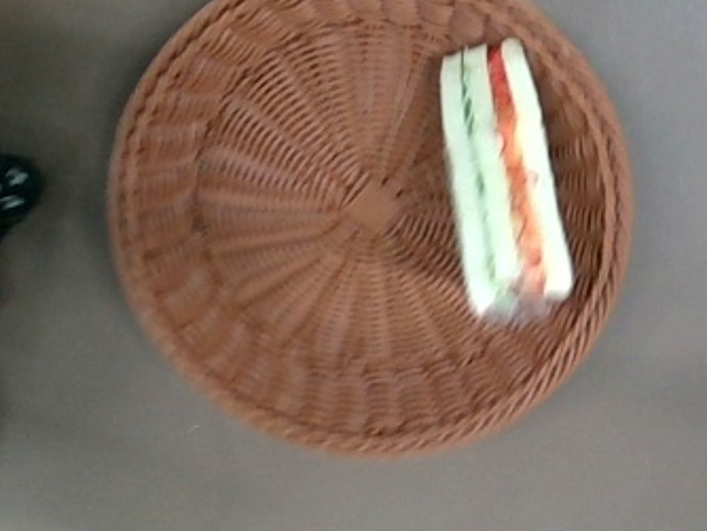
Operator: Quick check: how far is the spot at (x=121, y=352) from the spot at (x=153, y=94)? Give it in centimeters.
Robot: 18.5 centimeters
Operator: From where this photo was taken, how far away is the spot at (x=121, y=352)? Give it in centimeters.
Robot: Around 55.1 centimeters.
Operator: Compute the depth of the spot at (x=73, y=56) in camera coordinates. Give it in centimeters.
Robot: Looks like 49.4 centimeters.
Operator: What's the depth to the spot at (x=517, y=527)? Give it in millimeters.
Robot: Around 567 millimeters.
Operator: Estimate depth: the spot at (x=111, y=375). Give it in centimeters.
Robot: The depth is 55.6 centimeters.
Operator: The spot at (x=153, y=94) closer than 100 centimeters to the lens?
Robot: yes
